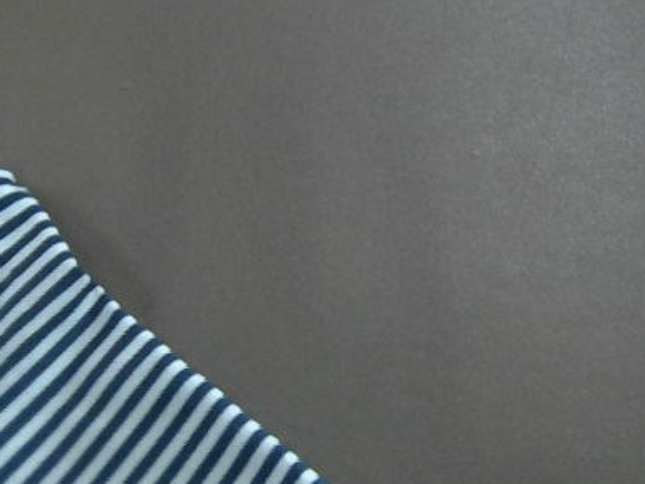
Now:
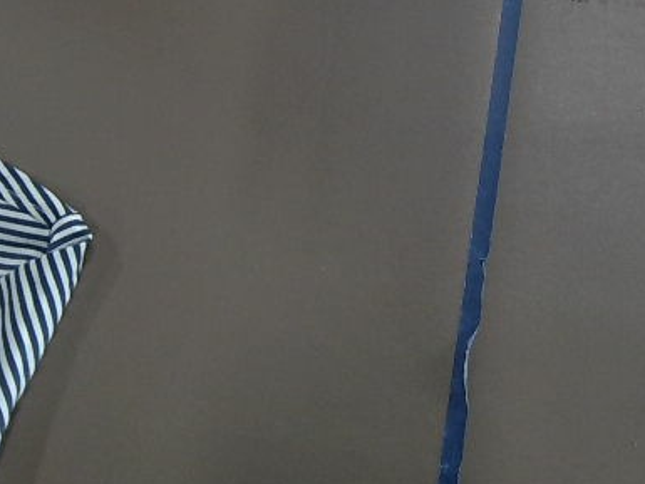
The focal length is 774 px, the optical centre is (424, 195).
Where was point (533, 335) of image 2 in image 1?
out of view
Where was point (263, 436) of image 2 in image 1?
[463, 477]
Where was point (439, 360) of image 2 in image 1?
out of view
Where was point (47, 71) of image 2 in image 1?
out of view
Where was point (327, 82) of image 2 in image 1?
out of view
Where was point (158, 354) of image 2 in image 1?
[208, 379]
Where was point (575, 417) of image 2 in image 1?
out of view
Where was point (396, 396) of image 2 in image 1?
out of view
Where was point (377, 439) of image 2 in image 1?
out of view
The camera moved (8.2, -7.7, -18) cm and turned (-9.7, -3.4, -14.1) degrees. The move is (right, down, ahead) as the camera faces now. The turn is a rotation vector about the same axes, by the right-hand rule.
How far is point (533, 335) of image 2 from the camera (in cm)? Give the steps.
In image 1: out of view, so can't triangulate
Depth by eye ≈ 36.7 cm
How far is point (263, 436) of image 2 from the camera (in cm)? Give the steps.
In image 1: (463, 477)
Lens distortion: small
Corrected for the turn = (463, 477) rotated by (9.7, 3.4, 14.1) degrees = (455, 344)
Parallax in x = 455 - 263 = 192 px
Pixels from centre = 455 - 424 = 31 px
Depth = (focal length * move right - pixels from centre * move ahead) / parallax = (774 * 8.2 - 31 * (-18)) / 192 = (6346.8 - (-558)) / 192 = 6904.8 / 192 = 36.0 cm
